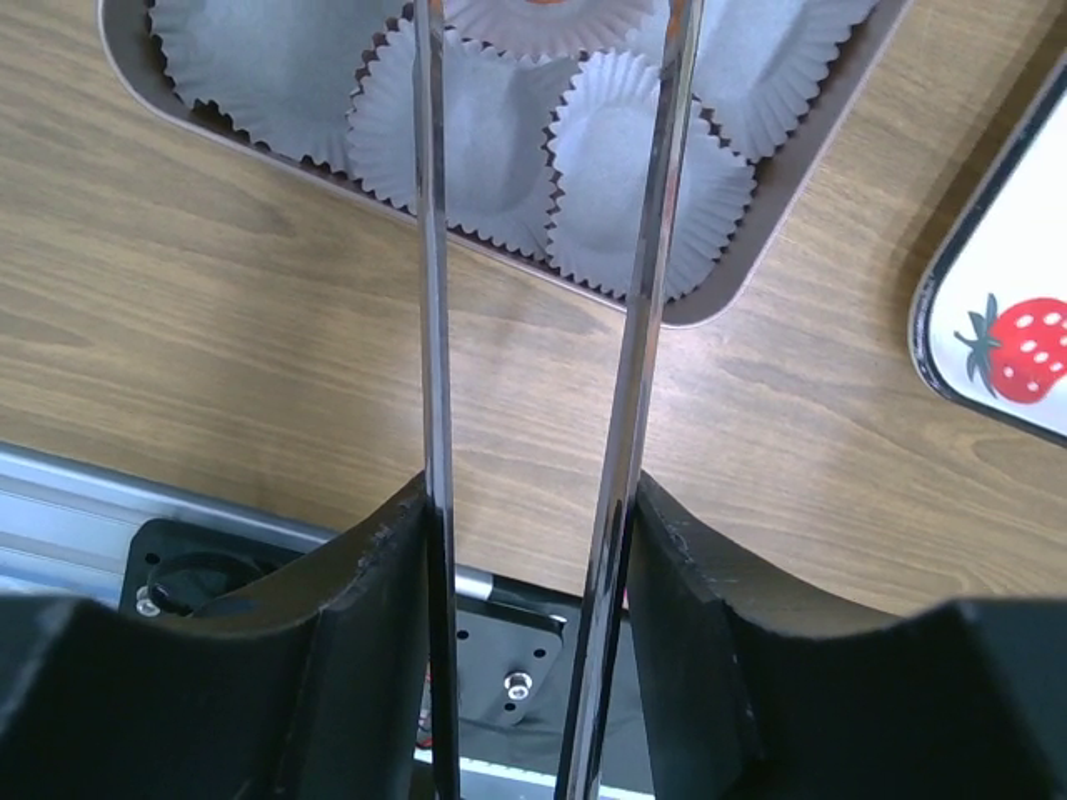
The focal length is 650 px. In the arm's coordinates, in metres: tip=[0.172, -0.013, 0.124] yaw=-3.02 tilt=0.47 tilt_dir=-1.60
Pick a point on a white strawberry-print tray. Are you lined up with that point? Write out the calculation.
White strawberry-print tray: at (991, 300)
Going straight down, the gripper lands at: (512, 329)
Gap right in the image ≈ 0.195 m
Gap up in the image ≈ 0.007 m
Image right, in the arm's axes = (cos(yaw), sin(yaw)) = (cos(-3.02), sin(-3.02)) = (-0.993, -0.121)
Image up, in the arm's axes = (-sin(yaw), cos(yaw)) = (0.121, -0.993)
Move = gap right × image right + gap up × image up = 0.195 × (-0.993, -0.121) + 0.007 × (0.121, -0.993) = (-0.193, -0.031) m
New position = tip + move = (0.172, -0.013) + (-0.193, -0.031) = (-0.021, -0.044) m
Length of the move = √((-0.193)² + (-0.031)²) = 0.195 m
Lined up (within 0.02 m)? 0.195 ≥ 0.02, so no
